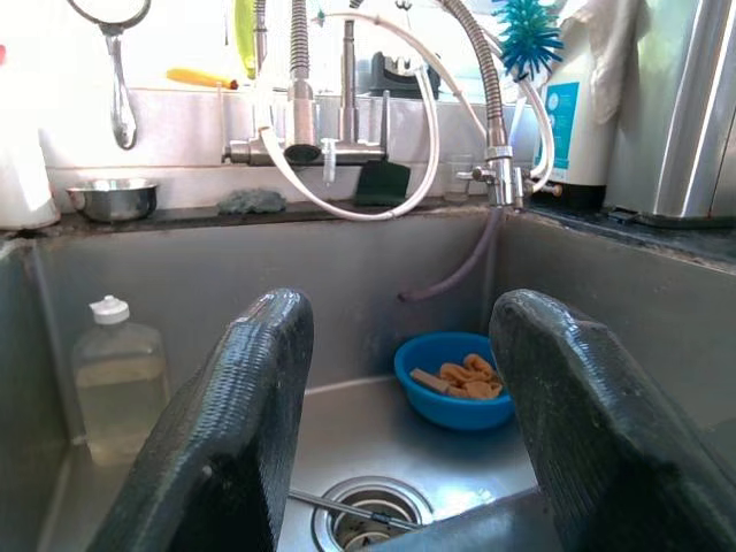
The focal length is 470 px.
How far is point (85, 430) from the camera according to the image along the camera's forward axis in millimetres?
454

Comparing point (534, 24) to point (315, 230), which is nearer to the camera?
point (534, 24)

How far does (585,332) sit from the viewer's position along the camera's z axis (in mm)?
72

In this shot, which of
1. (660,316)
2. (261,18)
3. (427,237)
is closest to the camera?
(660,316)

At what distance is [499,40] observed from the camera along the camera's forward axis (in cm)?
42.7

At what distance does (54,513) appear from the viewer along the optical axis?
388 mm

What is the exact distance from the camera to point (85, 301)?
44.0 centimetres

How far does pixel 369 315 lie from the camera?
1.879ft

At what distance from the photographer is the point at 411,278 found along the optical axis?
0.58 metres

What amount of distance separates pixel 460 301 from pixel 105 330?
0.42 m

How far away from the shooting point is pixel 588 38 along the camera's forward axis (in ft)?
1.67

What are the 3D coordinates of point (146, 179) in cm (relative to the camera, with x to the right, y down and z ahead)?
(-23.9, -10.1, 48.6)

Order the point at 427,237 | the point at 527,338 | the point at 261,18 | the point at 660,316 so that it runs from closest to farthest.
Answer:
the point at 527,338, the point at 660,316, the point at 261,18, the point at 427,237

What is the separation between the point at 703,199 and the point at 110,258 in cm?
58.6

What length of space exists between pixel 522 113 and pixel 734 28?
238 millimetres

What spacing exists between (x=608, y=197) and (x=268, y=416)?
1.818ft

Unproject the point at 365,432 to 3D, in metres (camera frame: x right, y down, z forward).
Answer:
(-0.007, 0.179, 0.515)

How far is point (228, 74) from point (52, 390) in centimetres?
37.8

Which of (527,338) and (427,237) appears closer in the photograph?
(527,338)

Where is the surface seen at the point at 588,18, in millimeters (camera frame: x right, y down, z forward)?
(238, -280, 498)

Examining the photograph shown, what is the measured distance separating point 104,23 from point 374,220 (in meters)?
0.33

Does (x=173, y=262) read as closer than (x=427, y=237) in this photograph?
Yes

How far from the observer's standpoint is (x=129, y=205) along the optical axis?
437 mm
